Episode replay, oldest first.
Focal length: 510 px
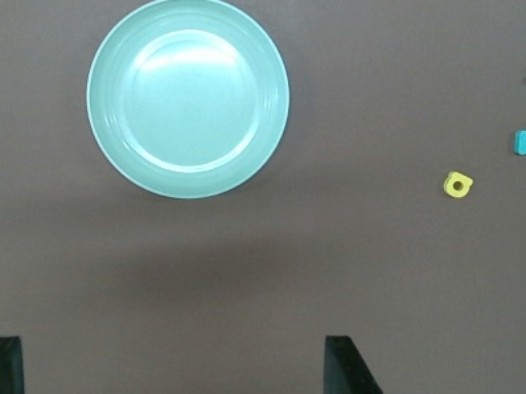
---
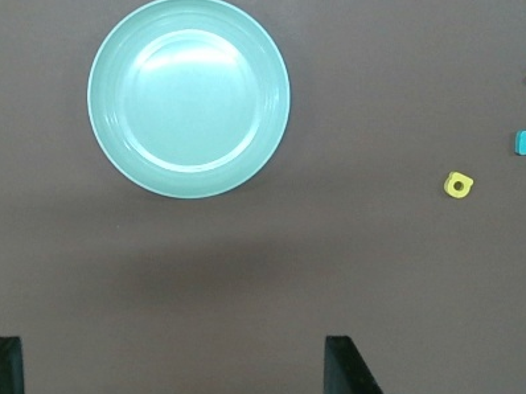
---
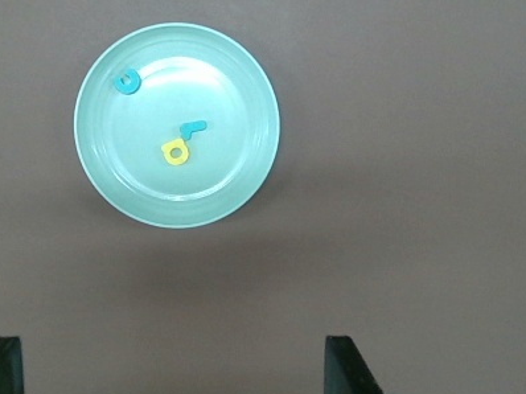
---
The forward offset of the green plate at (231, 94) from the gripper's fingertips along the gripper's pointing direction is 35.2 centimetres.
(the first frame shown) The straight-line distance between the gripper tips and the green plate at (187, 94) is 37.7 centimetres.
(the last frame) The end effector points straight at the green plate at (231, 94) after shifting 3.4 centimetres to the right and 9.0 centimetres up.
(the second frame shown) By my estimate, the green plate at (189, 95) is 52.1 centimetres from the camera.
